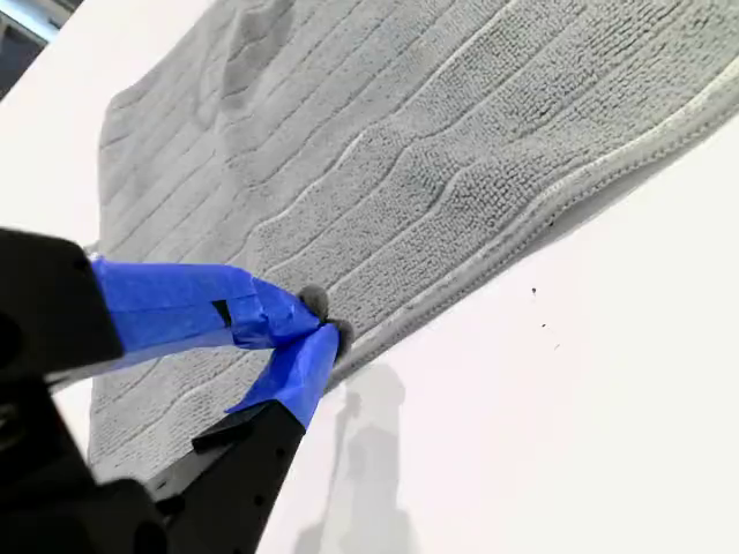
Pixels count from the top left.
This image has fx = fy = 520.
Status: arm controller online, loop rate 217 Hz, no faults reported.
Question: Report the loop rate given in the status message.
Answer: 217 Hz

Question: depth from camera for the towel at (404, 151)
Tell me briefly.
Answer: I'd say 177 millimetres.

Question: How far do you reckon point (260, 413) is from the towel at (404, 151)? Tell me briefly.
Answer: The distance is about 110 millimetres.

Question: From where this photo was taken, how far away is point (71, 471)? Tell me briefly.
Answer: 61 millimetres, roughly.

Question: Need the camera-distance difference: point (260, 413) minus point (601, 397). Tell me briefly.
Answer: -20 millimetres, approximately.

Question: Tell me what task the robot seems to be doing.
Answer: handling or folding a towel

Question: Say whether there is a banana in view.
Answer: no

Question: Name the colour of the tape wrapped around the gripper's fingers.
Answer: blue

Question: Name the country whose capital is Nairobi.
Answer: Nairobi is the capital of Kenya.

